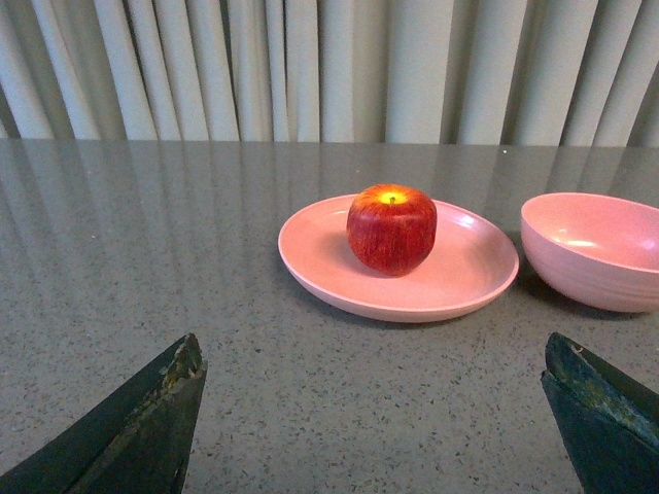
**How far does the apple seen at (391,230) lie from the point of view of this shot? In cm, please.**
approximately 30.0 centimeters

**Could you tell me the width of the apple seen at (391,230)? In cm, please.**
approximately 7.0 centimeters

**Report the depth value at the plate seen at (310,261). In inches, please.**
approximately 13.7 inches

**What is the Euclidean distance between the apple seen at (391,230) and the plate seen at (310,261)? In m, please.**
approximately 0.082 meters

